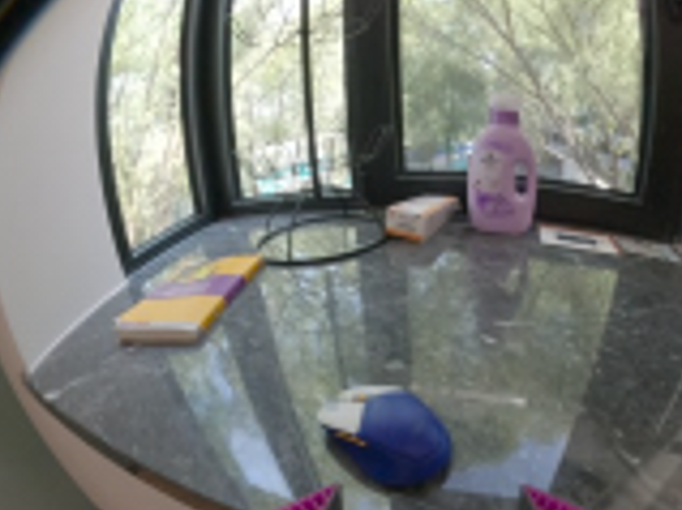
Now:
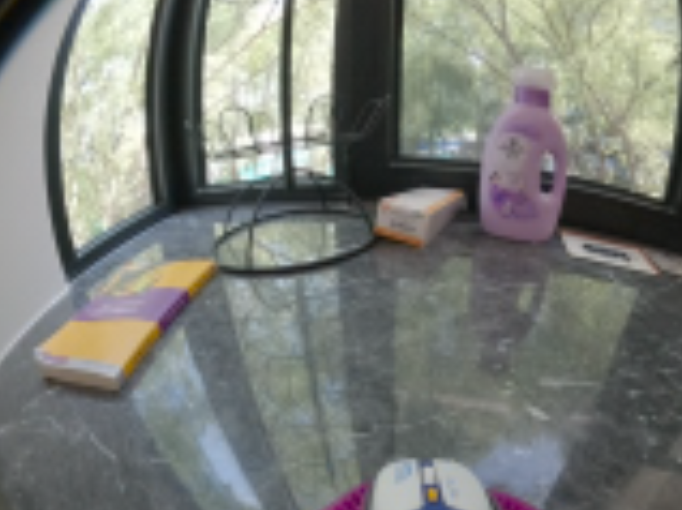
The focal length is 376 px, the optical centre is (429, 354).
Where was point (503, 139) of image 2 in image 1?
[483, 153]
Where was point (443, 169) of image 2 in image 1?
[440, 178]
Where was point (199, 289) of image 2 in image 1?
[251, 276]
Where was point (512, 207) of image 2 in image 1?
[494, 207]
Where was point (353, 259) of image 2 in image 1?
[369, 252]
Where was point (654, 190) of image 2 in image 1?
[628, 185]
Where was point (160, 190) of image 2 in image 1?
[201, 201]
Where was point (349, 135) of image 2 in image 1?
[361, 156]
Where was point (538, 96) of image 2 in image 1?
[508, 117]
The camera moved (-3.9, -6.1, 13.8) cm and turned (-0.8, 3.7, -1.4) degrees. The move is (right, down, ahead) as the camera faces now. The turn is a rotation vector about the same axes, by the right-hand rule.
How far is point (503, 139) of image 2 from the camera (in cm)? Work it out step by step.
Same point in image 1: (483, 153)
Lens distortion: too large to triangulate
Depth ≈ 46.0 cm
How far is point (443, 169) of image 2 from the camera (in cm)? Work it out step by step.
Same point in image 1: (440, 178)
Lens distortion: too large to triangulate
Depth ≈ 58.8 cm
